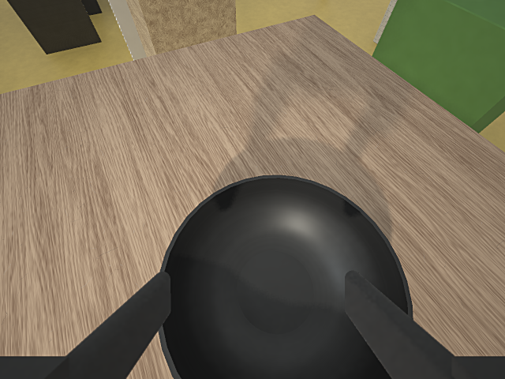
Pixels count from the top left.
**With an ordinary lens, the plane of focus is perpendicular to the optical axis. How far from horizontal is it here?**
31°.

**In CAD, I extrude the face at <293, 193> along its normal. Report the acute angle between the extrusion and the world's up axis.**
69°.

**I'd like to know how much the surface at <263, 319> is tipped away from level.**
0°.

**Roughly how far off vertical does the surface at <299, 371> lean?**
52°.

